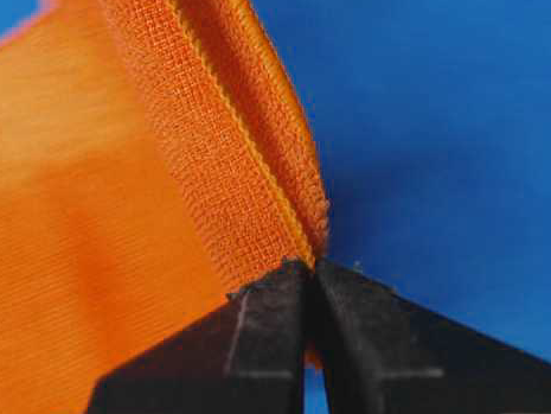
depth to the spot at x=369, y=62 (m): 0.278
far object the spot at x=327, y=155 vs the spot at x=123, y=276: spot at x=327, y=155
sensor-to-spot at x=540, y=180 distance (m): 0.264
